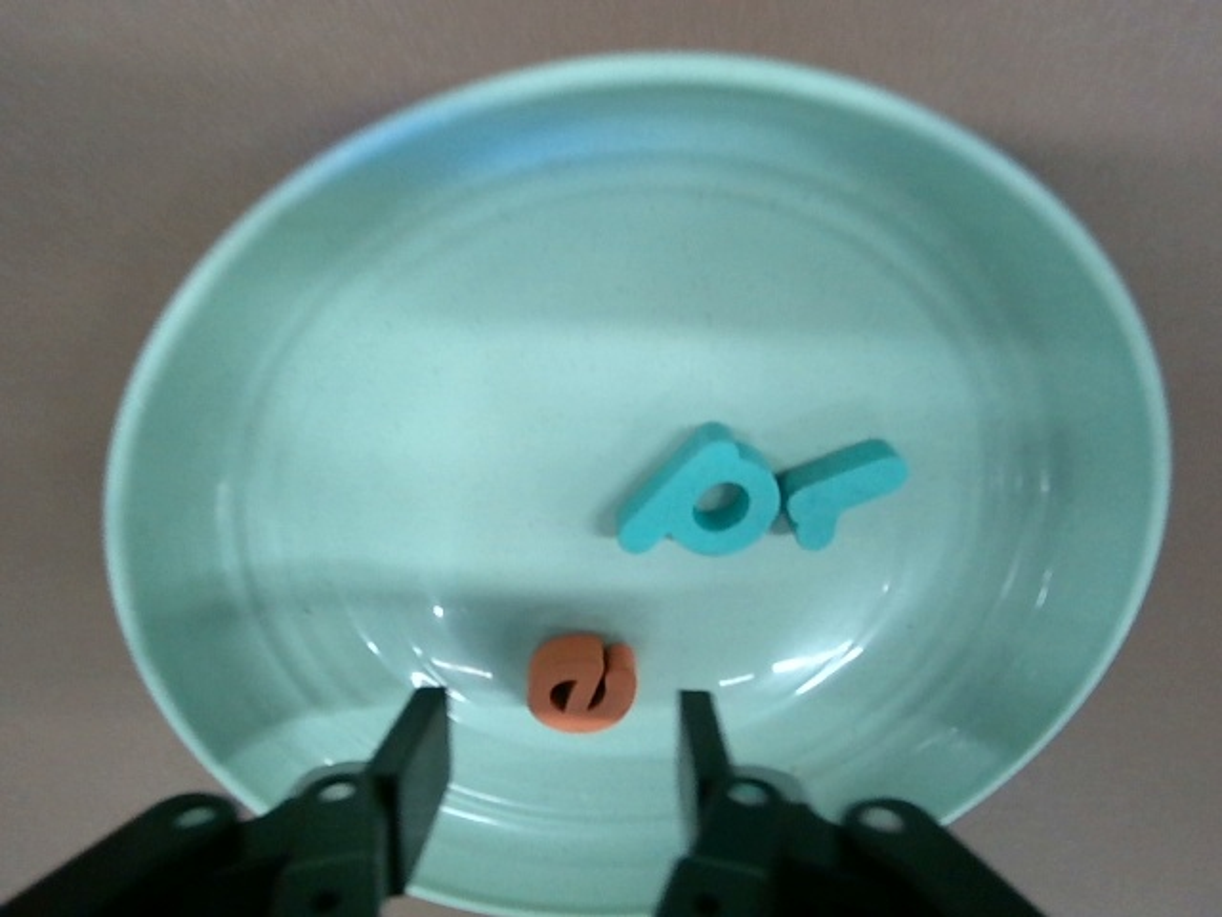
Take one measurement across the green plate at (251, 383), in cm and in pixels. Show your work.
True size ~ 18.4 cm
Opposite edges: (124, 632), (1140, 323)
Size in the image = sqrt((1140 - 124)**2 + (632 - 323)**2) = 1062 px
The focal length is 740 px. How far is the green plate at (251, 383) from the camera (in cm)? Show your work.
Depth = focal length * true size / size in the image = 740 * 18.4 / 1062 = 12.8 cm
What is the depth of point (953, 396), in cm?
14.5
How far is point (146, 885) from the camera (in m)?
0.095
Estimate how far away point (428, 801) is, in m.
0.143
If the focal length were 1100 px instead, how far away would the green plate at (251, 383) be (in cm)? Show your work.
Depth = focal length * true size / size in the image = 1100 * 18.4 / 1062 = 19.1 cm
